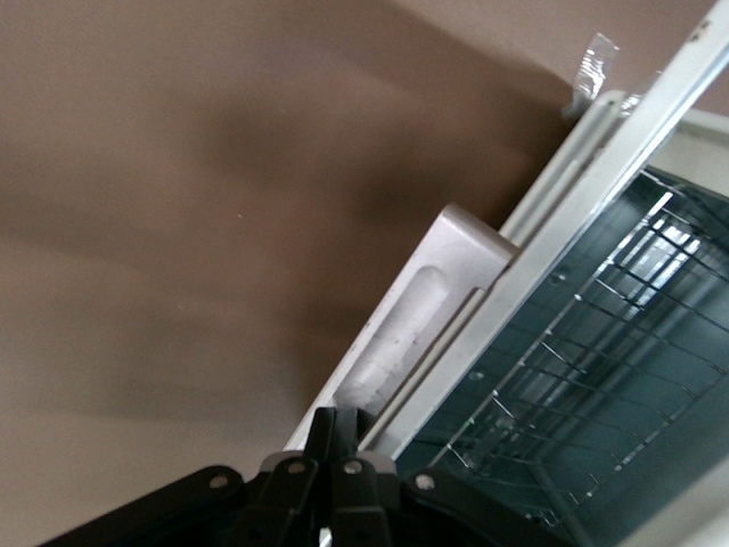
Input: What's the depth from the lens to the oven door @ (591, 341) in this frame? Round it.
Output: 32 cm
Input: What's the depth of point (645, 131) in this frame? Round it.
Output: 16 cm
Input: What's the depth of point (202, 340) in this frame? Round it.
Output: 29 cm
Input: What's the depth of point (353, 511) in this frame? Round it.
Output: 8 cm
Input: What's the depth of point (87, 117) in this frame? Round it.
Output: 21 cm
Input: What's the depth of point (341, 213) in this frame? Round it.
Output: 27 cm
